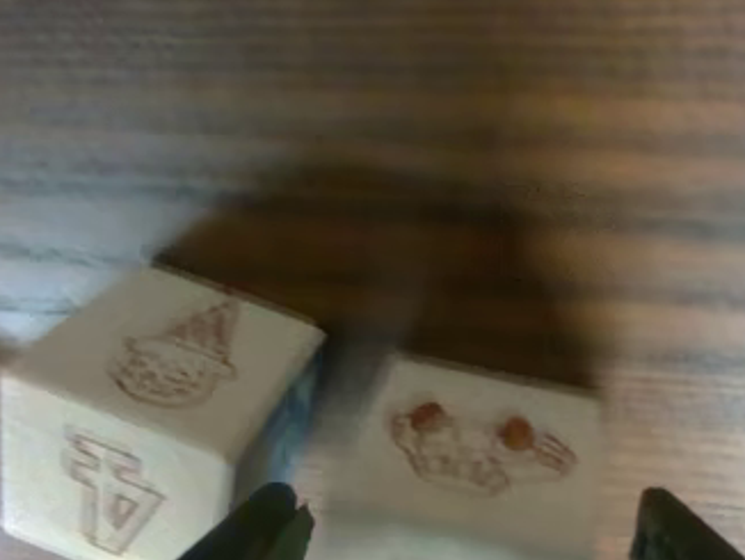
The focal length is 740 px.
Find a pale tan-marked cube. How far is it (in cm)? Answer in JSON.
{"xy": [460, 520], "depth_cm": 8.1}
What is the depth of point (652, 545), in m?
0.084
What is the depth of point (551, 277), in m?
0.100
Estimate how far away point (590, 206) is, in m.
0.095
